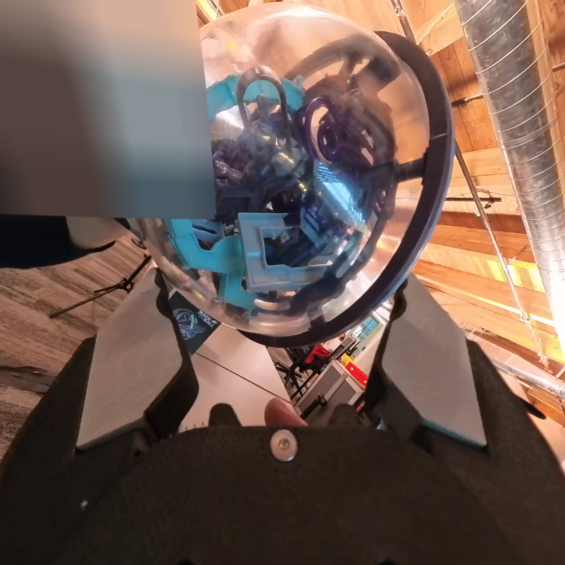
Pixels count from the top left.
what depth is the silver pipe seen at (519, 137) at 137.5 centimetres
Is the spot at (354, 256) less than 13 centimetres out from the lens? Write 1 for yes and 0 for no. 1
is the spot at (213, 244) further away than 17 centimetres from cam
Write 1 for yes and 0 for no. 0
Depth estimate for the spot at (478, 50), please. 119.6 centimetres
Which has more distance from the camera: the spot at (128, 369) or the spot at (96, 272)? the spot at (96, 272)
